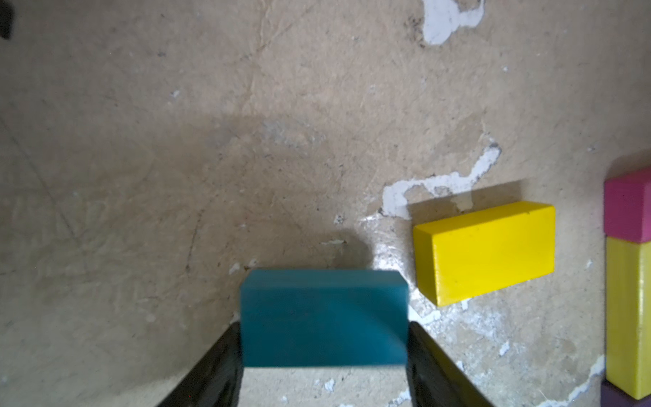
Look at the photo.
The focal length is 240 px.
Give me the depth of the point at (470, 232). -> ~0.097 m
Find the distance between the point at (597, 147) and the point at (491, 120). -> ~0.066 m
distance from camera to the point at (491, 120)? -> ~0.109 m
